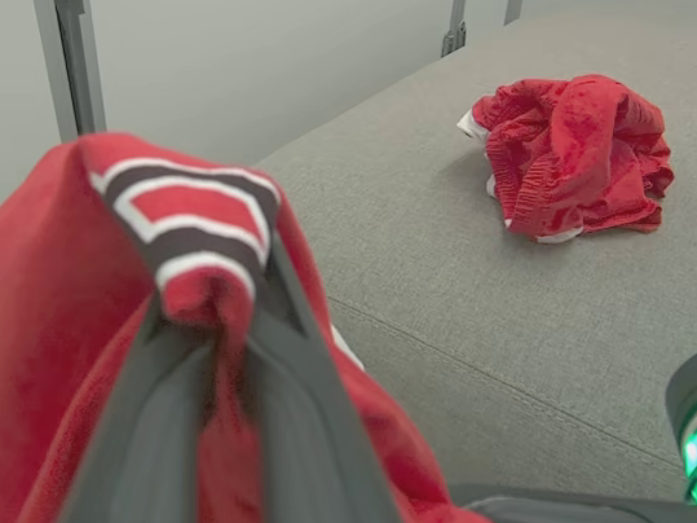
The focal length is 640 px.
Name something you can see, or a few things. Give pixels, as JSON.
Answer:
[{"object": "red jersey", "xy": [57, 306]}]

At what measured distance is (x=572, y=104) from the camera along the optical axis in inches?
18.22

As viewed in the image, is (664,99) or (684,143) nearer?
(684,143)

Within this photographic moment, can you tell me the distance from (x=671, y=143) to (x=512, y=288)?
289 mm

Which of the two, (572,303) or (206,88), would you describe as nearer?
(572,303)

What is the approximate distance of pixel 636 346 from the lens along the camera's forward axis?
43.7 centimetres

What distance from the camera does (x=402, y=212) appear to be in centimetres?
54.7

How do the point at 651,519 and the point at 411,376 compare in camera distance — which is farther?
the point at 411,376

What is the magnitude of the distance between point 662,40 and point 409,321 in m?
0.674

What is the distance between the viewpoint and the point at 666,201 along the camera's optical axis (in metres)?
0.562

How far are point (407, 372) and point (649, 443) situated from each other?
5.73 inches

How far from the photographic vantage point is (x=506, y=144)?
1.665ft

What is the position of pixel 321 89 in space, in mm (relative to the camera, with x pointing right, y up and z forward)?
(-50, 326, 1182)

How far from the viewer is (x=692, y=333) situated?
446 millimetres

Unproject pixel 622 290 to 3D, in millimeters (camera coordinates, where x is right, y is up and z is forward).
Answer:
(186, -18, 472)

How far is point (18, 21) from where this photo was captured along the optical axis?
61.4 cm

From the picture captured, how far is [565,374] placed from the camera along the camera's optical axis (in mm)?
430

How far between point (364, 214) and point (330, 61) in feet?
2.313
